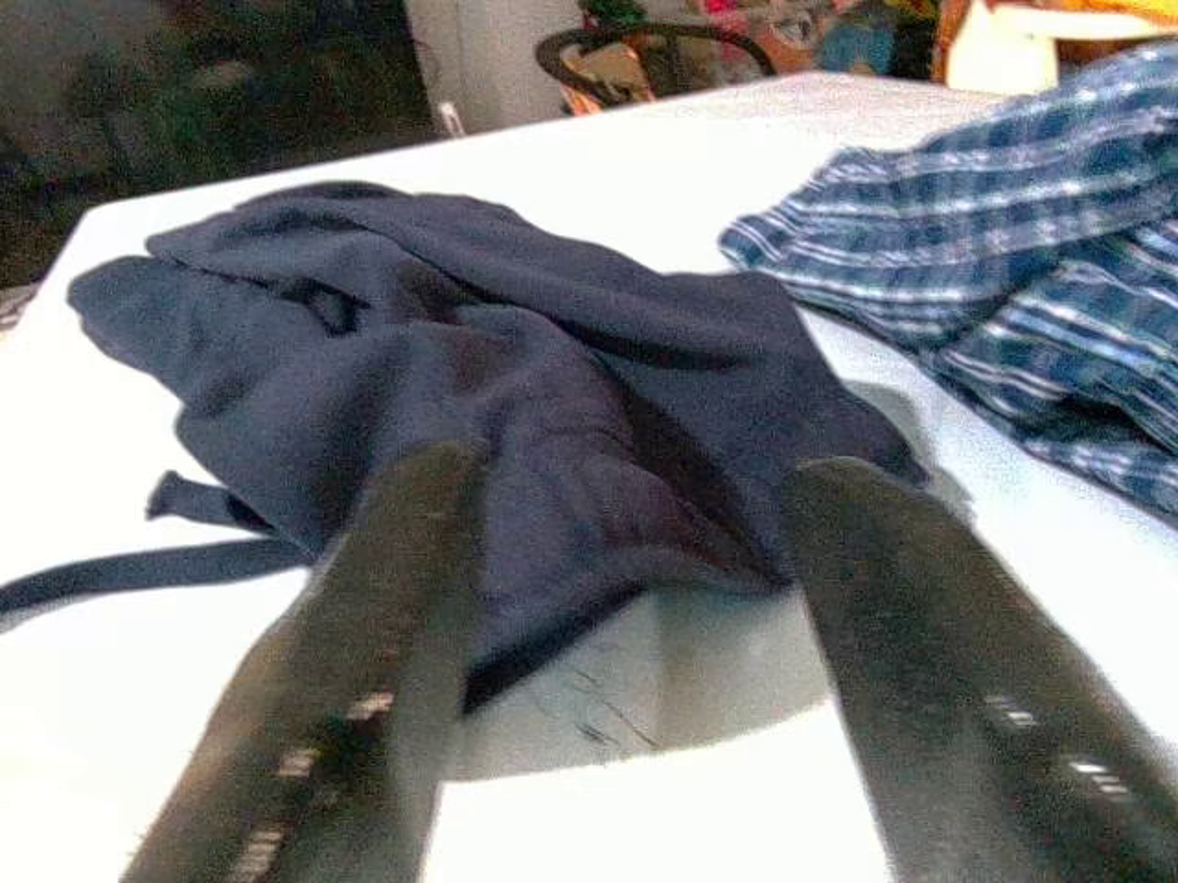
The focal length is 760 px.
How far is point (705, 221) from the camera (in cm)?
43.7
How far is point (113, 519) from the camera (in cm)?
24.7
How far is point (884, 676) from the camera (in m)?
0.075
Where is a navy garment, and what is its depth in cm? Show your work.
Position in the image: (518, 339)
Opposite edges: (161, 512), (787, 304)
Apparent size = √((787 − 161)² + (512 − 304)²) = 660 px
Physical size ≈ 21.8 cm
Depth = focal length × physical size ÷ apparent size = 760 × 21.8 ÷ 660 = 25.1 cm
